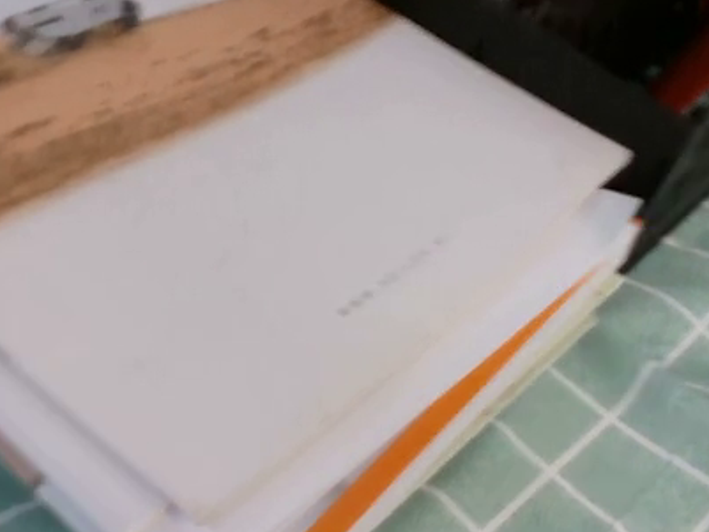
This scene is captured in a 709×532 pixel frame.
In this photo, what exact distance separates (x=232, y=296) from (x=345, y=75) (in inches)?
4.67

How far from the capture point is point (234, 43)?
0.381m

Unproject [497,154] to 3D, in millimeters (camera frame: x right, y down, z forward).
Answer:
(48, -37, 366)

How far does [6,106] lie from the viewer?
33.2 centimetres

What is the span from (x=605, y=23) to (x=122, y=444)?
36.6 cm

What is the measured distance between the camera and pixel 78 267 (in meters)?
0.289

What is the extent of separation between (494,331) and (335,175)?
0.072 meters

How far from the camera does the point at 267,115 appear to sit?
35.6 centimetres

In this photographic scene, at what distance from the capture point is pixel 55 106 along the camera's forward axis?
0.337 metres

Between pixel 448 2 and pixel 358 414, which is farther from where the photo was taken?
pixel 448 2

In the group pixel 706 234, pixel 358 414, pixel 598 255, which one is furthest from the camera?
pixel 706 234

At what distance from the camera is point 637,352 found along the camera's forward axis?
1.352ft

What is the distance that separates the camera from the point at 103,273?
0.952ft

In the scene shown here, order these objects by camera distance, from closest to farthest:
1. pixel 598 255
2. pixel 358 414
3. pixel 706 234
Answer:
pixel 358 414 < pixel 598 255 < pixel 706 234

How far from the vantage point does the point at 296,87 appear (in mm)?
370

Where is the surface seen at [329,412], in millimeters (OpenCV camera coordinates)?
(-6, 38, 273)

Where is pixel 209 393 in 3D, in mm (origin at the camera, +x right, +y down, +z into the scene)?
(-37, 32, 268)

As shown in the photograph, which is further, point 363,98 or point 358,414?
point 363,98

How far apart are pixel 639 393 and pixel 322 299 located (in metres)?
0.153

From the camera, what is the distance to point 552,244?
13.63 inches

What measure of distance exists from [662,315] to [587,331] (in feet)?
0.121

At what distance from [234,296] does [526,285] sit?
0.309ft

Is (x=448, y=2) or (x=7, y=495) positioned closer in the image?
(x=7, y=495)
